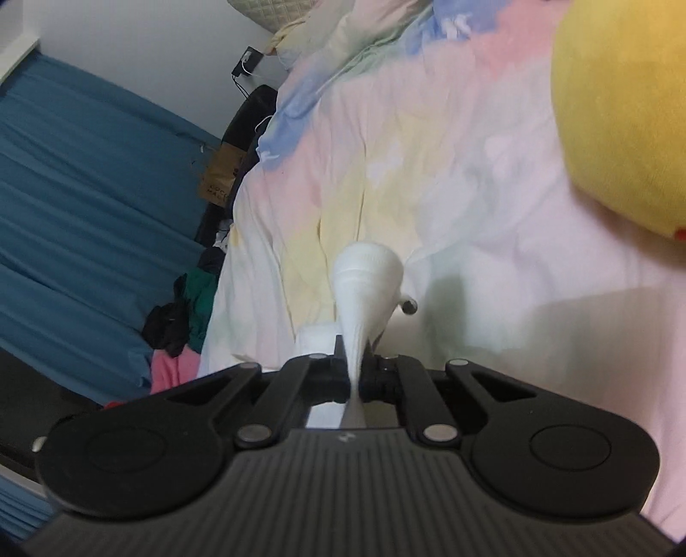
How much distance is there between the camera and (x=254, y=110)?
4.092 feet

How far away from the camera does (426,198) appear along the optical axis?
0.943 ft

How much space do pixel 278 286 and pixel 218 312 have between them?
23.2 centimetres

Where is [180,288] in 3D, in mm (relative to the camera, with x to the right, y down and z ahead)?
(-705, 80, 1188)

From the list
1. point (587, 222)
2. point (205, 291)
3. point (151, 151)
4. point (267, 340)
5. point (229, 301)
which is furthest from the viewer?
point (151, 151)

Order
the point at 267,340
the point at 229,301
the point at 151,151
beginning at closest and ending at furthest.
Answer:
the point at 267,340, the point at 229,301, the point at 151,151

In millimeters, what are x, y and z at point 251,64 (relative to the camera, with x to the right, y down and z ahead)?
(-430, -893, 1135)

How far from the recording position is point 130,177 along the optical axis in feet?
4.31

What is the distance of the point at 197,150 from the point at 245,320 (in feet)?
4.90

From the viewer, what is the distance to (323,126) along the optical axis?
0.52 m

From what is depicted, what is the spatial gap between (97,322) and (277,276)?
4.323 feet

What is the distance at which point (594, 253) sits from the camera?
15.1 centimetres

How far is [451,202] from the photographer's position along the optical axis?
0.26 metres

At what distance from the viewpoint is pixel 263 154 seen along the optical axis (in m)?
0.71

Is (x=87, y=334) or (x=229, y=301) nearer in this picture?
(x=229, y=301)

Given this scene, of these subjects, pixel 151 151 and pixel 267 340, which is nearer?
pixel 267 340

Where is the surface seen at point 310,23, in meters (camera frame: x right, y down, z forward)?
(-0.125, -0.762, 0.767)

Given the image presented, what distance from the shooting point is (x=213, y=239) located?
1524mm

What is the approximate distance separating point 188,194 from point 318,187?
1359 millimetres

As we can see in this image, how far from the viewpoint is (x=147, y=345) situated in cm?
126.6

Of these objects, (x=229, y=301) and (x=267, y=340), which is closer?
(x=267, y=340)

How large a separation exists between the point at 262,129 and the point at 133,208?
2.740ft

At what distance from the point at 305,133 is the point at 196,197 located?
1.22m
